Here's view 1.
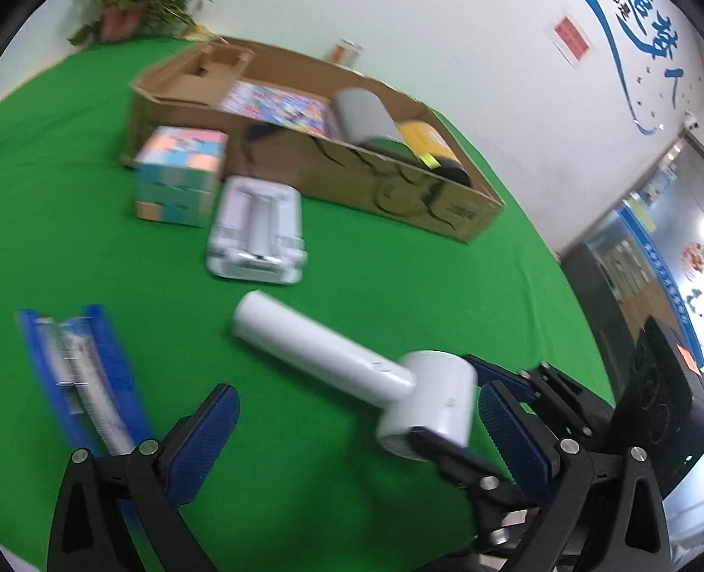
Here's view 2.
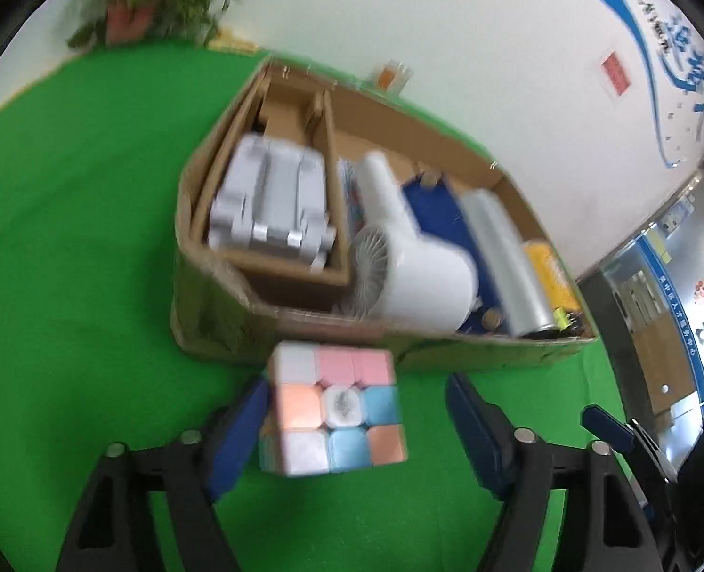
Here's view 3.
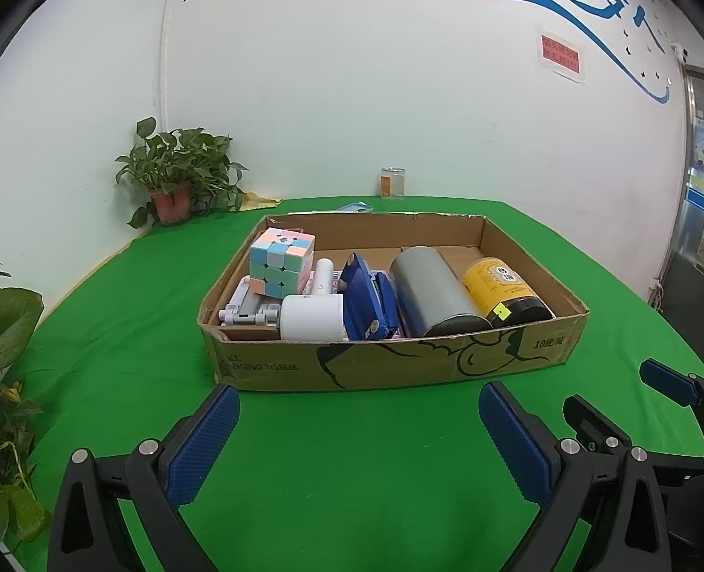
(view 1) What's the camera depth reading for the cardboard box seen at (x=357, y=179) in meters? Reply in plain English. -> Maybe 0.292 m.
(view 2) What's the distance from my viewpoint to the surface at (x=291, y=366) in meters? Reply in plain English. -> It's roughly 0.131 m from the lens.
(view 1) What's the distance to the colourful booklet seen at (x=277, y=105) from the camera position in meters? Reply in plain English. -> 0.319 m or so.
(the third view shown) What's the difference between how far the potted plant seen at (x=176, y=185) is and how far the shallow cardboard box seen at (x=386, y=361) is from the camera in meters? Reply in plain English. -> Approximately 0.527 m.
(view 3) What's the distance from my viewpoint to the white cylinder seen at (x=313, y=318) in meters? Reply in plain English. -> The white cylinder seen at (x=313, y=318) sits about 0.266 m away.
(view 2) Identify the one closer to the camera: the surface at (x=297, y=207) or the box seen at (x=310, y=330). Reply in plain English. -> The box seen at (x=310, y=330) sits closer.
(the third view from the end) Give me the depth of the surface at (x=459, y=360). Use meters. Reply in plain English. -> That's 0.177 m.
